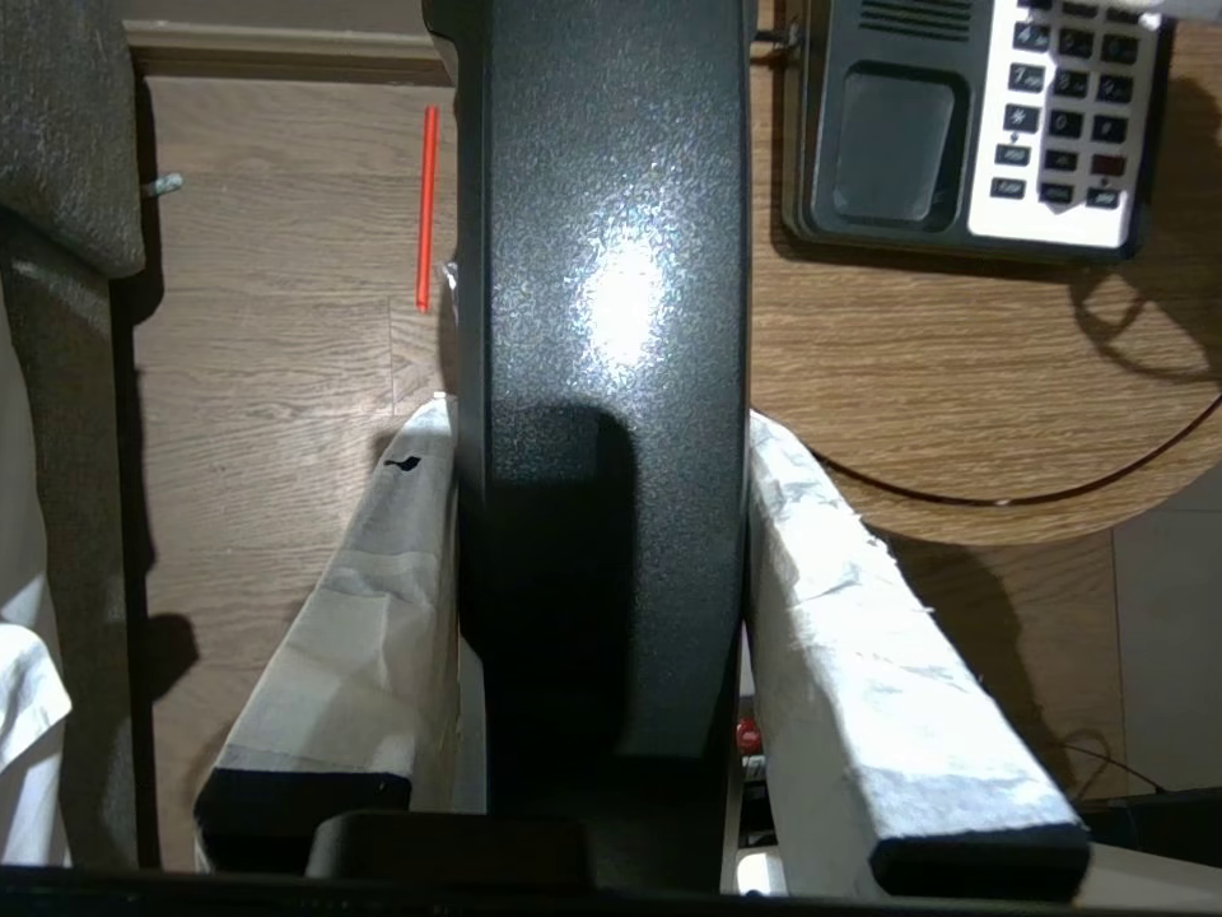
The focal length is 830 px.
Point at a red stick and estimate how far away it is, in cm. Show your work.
Pixel: (428, 170)
Opposite edges: (422, 311), (431, 106)
Size in pixels = sqrt((431 - 422)^2 + (311 - 106)^2) = 205 px
Actual size: about 24.0 cm
Distance = focal length * actual size / size in pixels = 830 * 24.0 / 205 = 97.2 cm
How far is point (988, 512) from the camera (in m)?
0.367
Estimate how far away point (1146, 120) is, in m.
0.346
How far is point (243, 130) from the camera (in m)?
0.905
